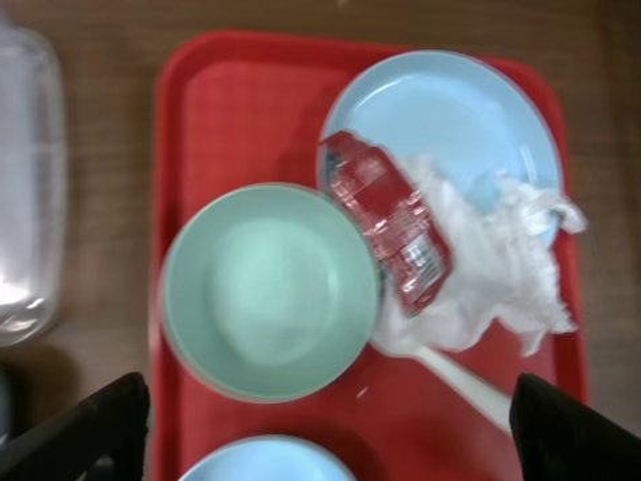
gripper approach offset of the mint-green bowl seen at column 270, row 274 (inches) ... 6.9
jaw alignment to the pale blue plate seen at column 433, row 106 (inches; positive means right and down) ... [2.9, -0.8]
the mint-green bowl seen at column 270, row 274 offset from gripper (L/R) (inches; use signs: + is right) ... -1.6
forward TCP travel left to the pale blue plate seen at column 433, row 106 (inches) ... 10.5
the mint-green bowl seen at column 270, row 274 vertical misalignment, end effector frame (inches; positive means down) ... 2.8
